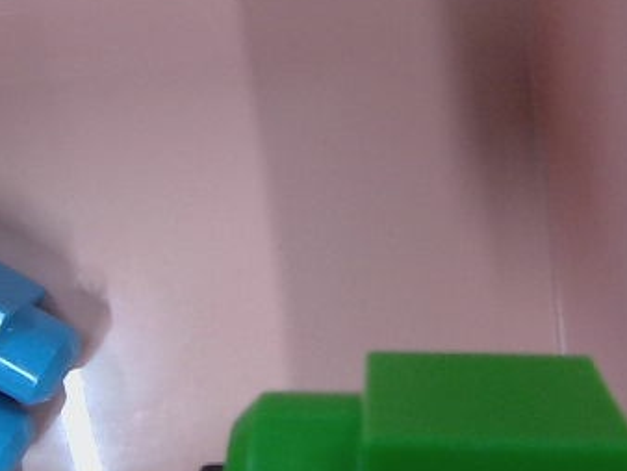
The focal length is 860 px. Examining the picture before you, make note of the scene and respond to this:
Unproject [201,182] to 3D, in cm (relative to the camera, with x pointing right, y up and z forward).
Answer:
(-3.7, 1.8, 28.6)

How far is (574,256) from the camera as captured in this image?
10.38 inches

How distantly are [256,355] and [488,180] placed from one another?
9.7cm

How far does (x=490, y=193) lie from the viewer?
0.281m

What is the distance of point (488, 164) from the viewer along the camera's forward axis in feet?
0.919

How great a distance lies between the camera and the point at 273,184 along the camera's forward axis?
0.933 feet

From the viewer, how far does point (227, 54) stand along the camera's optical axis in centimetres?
28.0

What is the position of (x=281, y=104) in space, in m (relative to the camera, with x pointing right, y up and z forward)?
(-0.011, 0.043, 0.281)

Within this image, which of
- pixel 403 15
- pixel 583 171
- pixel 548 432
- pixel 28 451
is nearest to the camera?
pixel 548 432

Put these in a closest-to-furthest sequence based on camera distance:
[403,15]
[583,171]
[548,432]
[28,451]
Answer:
[548,432] < [583,171] < [403,15] < [28,451]

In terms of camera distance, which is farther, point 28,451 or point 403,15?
point 28,451

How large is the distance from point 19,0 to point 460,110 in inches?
5.82

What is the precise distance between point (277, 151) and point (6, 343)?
102 millimetres

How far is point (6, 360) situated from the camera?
265 mm

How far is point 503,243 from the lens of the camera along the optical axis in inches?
11.16

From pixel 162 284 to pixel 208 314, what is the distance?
0.018 metres

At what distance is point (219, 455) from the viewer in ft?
0.978

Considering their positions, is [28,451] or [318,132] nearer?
[318,132]

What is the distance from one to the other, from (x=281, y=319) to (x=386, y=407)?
0.531 ft

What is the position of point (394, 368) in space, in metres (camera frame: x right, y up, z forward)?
(0.013, -0.022, 0.142)

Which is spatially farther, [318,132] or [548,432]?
[318,132]

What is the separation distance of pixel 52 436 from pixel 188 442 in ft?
0.152

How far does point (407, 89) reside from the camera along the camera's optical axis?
0.913 feet
